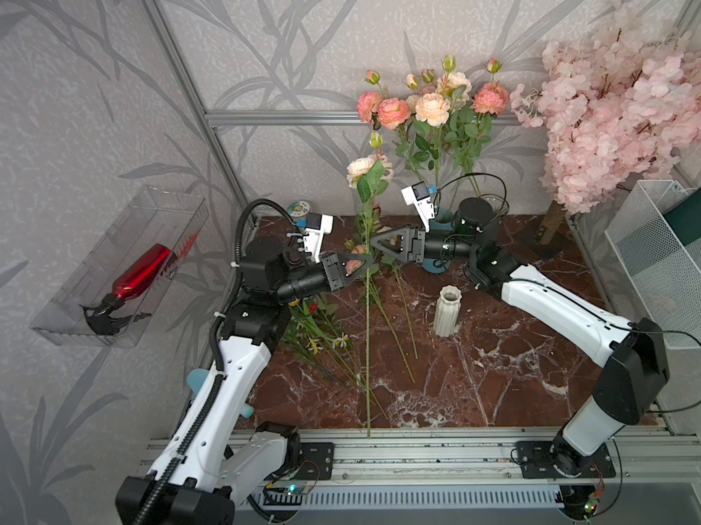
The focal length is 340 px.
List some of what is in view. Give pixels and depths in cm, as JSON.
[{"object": "aluminium front rail", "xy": [424, 461], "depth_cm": 76.5}, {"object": "small white yellow flowers", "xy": [311, 346], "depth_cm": 85.3}]
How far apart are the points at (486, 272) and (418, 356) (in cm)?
42.1
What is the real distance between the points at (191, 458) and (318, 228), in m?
0.366
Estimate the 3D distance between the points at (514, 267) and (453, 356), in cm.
42.3
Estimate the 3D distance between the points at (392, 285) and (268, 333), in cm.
56.8
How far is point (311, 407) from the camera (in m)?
0.825
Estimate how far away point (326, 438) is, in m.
0.800
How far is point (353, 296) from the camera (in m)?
1.028
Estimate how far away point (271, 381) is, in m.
0.872
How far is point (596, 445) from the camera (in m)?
0.609
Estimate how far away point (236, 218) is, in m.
1.191
